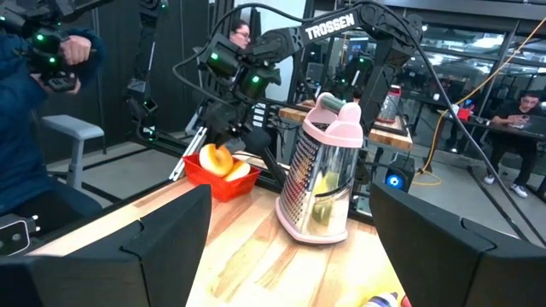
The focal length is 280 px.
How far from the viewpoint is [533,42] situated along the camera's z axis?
3391 millimetres

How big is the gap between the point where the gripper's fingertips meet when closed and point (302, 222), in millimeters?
402

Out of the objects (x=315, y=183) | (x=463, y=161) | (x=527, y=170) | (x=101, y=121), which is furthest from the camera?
(x=463, y=161)

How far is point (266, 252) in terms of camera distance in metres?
0.46

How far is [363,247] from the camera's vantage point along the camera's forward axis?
525mm

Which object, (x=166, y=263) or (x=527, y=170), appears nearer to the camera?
(x=166, y=263)

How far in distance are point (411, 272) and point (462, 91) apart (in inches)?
180.81

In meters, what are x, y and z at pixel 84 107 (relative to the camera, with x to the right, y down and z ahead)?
(-1.630, -0.386, 2.409)

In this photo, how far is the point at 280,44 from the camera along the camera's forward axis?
49.6cm

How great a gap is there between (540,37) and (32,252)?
16.234 feet

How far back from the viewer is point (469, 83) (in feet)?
12.24

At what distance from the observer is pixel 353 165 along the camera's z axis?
0.47m

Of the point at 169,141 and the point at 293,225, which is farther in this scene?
the point at 169,141

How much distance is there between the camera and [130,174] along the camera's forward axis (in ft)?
7.84

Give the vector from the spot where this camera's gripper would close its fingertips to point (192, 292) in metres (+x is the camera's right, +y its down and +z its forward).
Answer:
(-0.114, 0.167, 0.255)

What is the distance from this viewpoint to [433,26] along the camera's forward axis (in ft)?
12.08

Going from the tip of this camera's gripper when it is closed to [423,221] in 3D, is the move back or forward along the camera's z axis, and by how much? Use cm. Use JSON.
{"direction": "back", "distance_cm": 3.3}

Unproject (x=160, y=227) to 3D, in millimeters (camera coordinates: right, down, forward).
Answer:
(-28, 19, 69)

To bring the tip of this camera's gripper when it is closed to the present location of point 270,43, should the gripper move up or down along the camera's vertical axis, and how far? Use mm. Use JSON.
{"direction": "up", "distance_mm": 212}

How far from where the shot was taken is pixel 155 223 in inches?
2.79

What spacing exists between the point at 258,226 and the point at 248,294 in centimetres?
16.3

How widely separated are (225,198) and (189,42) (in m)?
3.05

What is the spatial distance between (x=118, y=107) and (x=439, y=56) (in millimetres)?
4057

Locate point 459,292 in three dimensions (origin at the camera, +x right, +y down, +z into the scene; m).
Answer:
(0.045, 0.034, 0.065)

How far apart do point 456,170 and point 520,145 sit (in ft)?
2.81

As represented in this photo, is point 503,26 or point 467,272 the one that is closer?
point 467,272

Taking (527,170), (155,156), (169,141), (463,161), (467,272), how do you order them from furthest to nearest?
(463,161), (527,170), (155,156), (169,141), (467,272)
